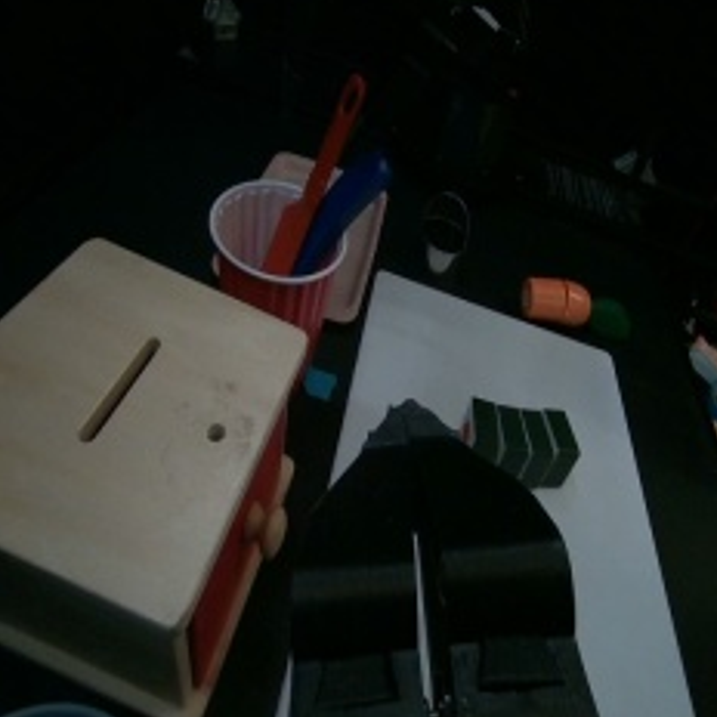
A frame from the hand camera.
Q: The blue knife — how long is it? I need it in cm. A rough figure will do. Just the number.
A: 10
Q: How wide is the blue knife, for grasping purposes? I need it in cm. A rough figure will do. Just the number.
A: 3
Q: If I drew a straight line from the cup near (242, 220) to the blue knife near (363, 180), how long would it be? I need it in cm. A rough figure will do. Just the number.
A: 11
